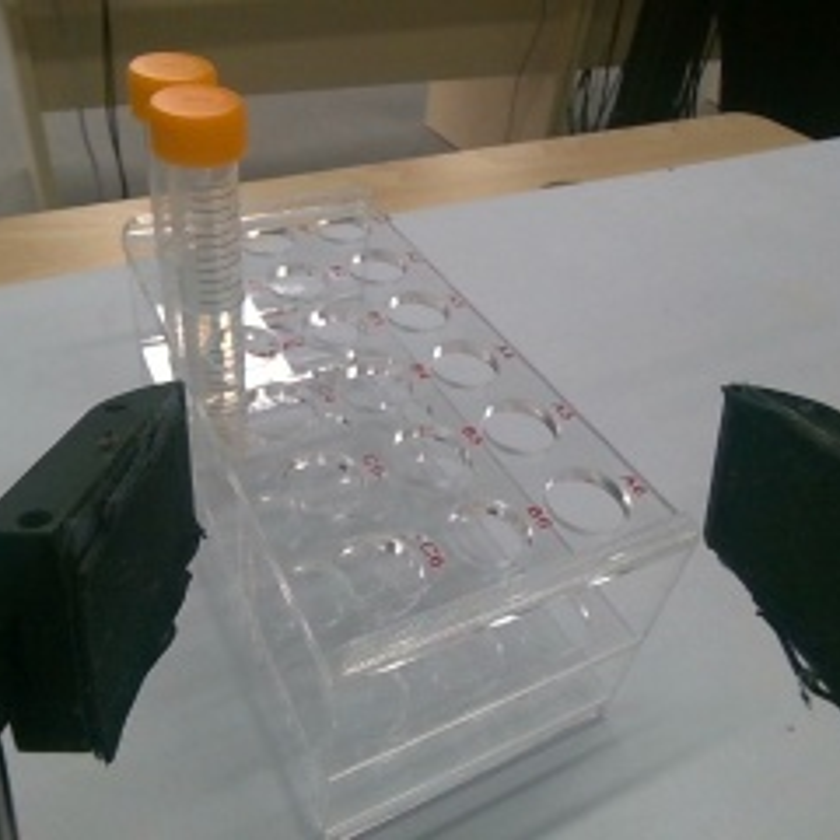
How wide should I open the fingers to get around the orange cap at (197, 113) in m?
0.020 metres
Depth of the orange cap at (197, 113) from the viewer?
A. 1.259 metres
B. 0.633 metres
C. 0.318 metres
D. 0.160 metres
D
